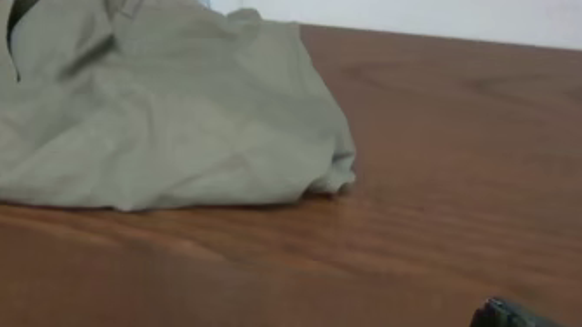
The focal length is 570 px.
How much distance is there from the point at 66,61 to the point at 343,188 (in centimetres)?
21.2

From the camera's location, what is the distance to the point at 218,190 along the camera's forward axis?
347 mm

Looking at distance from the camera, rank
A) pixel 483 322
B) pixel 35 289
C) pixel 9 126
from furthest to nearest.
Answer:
pixel 9 126, pixel 35 289, pixel 483 322

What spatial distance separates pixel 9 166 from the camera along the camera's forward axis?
0.319m

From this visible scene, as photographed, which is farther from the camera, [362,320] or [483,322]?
[362,320]

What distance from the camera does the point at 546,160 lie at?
0.454 m

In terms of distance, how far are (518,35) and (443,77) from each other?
140 mm

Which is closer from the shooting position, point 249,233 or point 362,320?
point 362,320

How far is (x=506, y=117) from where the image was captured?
499 millimetres

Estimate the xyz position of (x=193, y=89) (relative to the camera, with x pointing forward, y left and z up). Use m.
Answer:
(0.363, 0.064, 0.048)

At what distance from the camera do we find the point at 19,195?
32.5cm

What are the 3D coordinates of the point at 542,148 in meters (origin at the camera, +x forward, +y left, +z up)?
(0.468, -0.192, 0.013)

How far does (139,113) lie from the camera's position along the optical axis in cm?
34.6

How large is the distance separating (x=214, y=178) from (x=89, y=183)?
7.7 centimetres

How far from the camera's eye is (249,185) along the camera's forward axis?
348 mm

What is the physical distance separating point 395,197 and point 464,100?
165mm

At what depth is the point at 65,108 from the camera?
335 millimetres

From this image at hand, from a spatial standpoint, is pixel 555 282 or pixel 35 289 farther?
pixel 555 282

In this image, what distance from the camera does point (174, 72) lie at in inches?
15.46

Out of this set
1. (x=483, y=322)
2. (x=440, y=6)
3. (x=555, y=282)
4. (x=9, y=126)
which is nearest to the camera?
(x=483, y=322)

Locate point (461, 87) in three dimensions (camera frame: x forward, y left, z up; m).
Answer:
(0.534, -0.151, 0.069)

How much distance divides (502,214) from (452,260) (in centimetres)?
6.4

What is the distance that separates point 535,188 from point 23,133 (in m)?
0.347
